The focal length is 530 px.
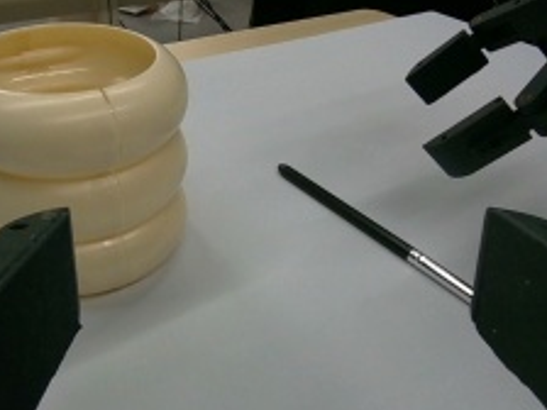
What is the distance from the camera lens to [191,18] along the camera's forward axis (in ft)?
6.290

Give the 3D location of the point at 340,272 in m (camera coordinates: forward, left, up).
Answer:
(0.274, -0.034, -0.034)

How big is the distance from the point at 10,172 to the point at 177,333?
96 millimetres

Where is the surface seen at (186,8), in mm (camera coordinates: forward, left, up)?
(1908, 319, 717)

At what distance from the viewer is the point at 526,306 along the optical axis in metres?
0.090

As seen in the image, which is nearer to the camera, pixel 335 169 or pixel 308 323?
pixel 308 323

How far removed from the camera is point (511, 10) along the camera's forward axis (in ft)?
0.898

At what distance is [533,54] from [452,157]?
40.7cm

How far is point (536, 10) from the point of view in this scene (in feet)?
0.877

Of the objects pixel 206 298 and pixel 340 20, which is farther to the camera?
pixel 340 20

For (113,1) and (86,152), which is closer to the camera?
(86,152)

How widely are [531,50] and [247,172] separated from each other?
0.412m

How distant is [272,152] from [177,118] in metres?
0.146

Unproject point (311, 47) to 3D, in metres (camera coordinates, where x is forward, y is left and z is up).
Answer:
(0.539, -0.037, 0.159)

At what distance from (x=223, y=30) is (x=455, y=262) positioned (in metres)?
1.679

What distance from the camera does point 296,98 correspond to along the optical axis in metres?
0.435

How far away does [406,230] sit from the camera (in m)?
0.309

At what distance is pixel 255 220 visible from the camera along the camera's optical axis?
11.84 inches

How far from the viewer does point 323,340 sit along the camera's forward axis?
23.7 cm

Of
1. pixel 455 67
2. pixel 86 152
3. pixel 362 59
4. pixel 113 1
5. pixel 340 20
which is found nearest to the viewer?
pixel 86 152

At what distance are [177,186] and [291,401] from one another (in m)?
0.106

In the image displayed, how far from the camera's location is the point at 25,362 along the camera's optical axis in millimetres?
77

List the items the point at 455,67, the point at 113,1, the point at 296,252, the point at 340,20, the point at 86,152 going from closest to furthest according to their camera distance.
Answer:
the point at 86,152
the point at 296,252
the point at 455,67
the point at 340,20
the point at 113,1
